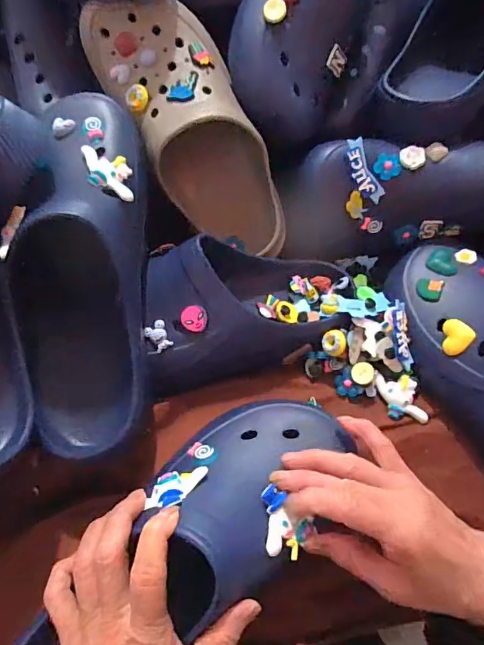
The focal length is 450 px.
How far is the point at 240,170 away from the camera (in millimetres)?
482

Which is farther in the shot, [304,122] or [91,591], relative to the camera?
[304,122]

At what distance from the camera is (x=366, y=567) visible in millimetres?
283

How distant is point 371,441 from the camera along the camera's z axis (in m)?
0.33

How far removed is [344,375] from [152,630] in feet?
0.86

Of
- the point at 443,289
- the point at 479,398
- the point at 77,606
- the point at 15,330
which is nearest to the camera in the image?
the point at 77,606

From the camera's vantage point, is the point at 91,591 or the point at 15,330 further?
the point at 15,330

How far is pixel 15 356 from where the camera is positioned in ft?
1.03

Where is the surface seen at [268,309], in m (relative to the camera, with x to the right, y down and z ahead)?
(0.026, -0.012, 0.445)

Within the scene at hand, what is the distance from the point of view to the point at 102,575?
0.27 metres

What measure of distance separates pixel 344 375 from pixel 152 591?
251 millimetres

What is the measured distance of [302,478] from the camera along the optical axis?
30.5cm

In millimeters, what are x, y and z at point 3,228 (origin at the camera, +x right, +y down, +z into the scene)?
(-172, -68, 321)

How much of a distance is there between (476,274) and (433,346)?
0.277 feet

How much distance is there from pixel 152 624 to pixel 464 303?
0.36 metres

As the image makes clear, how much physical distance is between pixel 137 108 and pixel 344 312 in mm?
270

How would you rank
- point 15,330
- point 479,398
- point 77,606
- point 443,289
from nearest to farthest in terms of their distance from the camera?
point 77,606 → point 15,330 → point 479,398 → point 443,289

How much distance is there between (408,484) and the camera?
0.30 meters

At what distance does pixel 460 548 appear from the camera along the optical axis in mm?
275

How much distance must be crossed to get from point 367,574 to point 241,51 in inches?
17.45

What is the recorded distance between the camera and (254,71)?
0.42 m

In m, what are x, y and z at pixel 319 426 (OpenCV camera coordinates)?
(0.061, 0.082, 0.355)

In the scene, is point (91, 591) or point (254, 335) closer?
point (91, 591)
